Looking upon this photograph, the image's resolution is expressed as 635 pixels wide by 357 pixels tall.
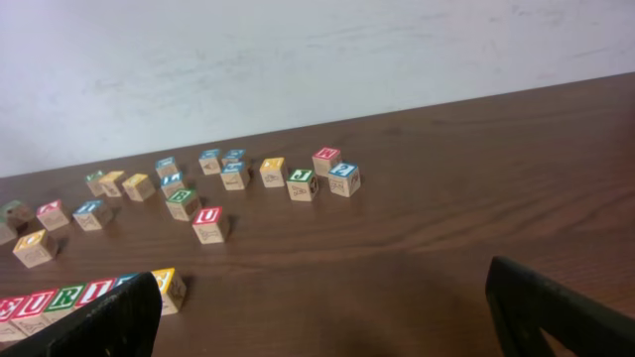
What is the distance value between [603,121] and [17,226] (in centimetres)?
87.9

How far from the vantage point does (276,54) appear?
55.4 cm

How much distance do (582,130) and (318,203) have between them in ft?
1.232

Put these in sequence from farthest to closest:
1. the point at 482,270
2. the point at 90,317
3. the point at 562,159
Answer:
the point at 562,159
the point at 482,270
the point at 90,317

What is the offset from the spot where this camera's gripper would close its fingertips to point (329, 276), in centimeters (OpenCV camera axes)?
(1.5, 6.0, 21.2)

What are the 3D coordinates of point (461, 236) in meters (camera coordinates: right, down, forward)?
(0.147, 0.059, 0.319)

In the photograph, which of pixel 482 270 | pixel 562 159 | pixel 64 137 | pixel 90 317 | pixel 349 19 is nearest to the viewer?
pixel 90 317

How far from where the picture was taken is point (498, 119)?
0.507 m

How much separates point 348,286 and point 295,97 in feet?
1.294

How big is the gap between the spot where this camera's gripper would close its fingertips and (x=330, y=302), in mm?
203

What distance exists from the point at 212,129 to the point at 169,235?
0.279 meters

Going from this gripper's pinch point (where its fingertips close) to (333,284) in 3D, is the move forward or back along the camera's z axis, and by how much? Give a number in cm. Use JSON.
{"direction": "forward", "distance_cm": 20.3}

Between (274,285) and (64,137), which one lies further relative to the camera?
(64,137)

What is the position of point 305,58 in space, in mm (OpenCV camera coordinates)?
(-16, -206, 557)

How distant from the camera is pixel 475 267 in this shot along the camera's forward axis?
28.5 centimetres

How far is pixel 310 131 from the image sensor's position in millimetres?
599

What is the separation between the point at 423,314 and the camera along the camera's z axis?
0.257 meters

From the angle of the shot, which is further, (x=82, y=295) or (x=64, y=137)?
(x=64, y=137)

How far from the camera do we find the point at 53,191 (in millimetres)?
581

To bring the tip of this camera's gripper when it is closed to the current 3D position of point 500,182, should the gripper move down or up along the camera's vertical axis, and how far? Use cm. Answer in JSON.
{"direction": "up", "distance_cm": 2.8}

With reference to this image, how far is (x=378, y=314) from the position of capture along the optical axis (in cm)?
26.4

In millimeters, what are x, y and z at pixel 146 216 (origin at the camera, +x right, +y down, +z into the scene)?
(-238, 56, 455)

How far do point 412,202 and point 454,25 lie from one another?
1.113 feet

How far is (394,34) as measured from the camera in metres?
0.535

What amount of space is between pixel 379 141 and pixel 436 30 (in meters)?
0.211

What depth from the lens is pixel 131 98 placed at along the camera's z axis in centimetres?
59.8

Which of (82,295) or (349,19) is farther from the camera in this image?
(349,19)
